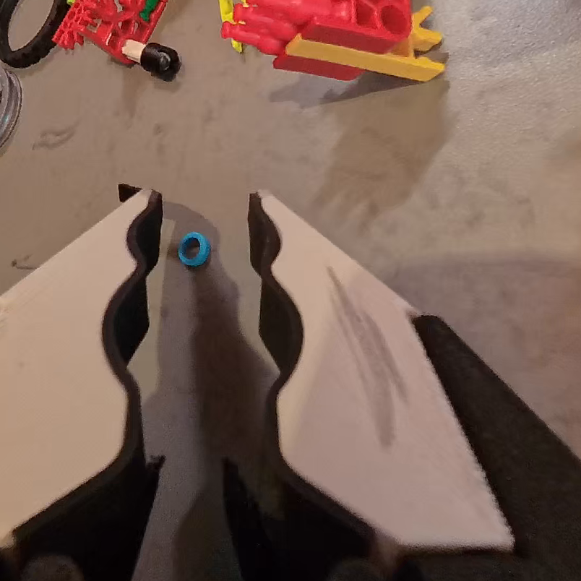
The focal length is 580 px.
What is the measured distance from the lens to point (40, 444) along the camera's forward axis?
70 millimetres

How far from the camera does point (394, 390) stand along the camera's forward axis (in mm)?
85

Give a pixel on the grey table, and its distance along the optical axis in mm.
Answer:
(566,152), 126 mm

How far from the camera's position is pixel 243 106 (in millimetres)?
164

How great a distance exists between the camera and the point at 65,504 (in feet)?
0.210

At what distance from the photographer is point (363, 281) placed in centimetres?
10.6

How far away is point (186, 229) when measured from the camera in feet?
0.543

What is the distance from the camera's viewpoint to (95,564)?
5.62 inches

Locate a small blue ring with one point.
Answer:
(193, 250)

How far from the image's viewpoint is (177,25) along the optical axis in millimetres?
180
